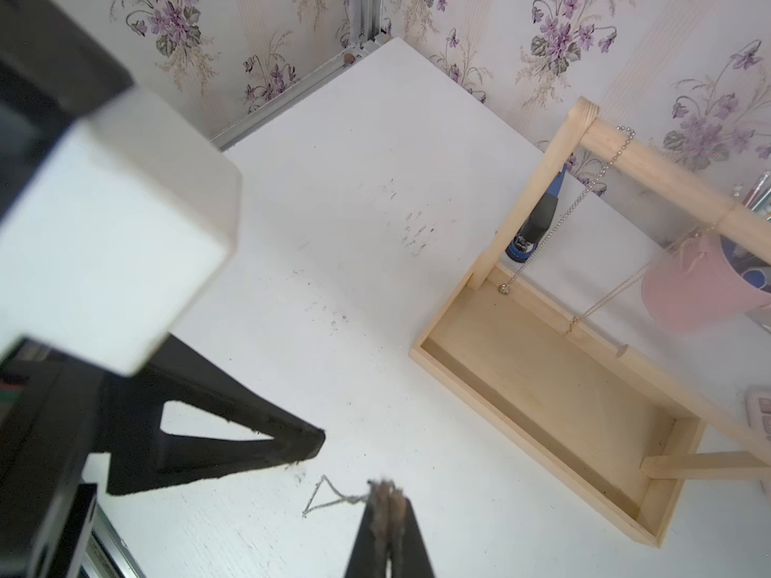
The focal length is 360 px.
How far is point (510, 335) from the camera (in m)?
0.44
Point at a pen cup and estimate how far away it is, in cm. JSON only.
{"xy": [695, 291], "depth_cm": 40.7}
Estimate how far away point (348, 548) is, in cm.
35.6
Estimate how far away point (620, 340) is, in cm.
45.5
